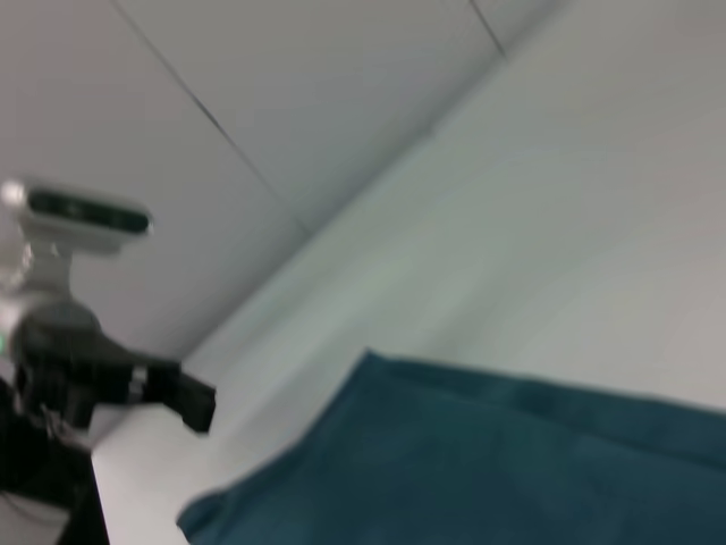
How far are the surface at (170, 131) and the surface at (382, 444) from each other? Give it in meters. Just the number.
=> 0.585
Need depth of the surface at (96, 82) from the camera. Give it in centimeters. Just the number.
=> 82.6
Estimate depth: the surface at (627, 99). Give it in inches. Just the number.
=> 24.6
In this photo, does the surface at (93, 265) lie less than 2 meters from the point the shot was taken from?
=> yes
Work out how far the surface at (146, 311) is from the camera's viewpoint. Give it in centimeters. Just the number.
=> 89.0
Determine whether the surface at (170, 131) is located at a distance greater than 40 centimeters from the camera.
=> yes
